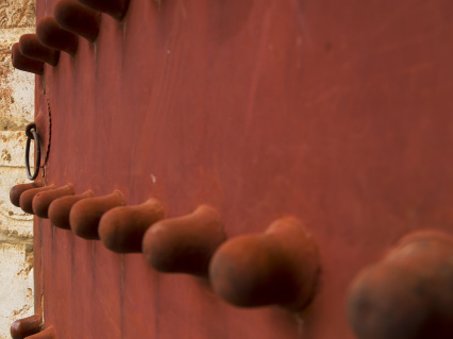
Give the 3D distance separating the iron ring at pixel (37, 151) and the blurred stud at pixel (422, 300). Tell me briefly.
1.092 m
Give the 3D distance separating the spot at (419, 62) and the spot at (234, 36). Tell me briefly.
0.222 m
Give the 3D distance separating the spot at (402, 34) and the spot at (236, 272). Tell me briefly.
0.242 m
Need the camera-distance difference: the iron ring at pixel (37, 151) minus the blurred stud at pixel (422, 300). Tell me briefly.
Close to 0.915 m.
Depth comparison between the spot at (234, 36) and the spot at (419, 62): which is farther? Tell me briefly.
The more distant is the spot at (234, 36).
Please tell me the depth of the spot at (236, 272) as seen from the camera. Tell me briefly.
Roughly 0.637 m from the viewpoint.
camera to the spot at (402, 34) distance pls
Tell me briefly.
Roughly 0.608 m.
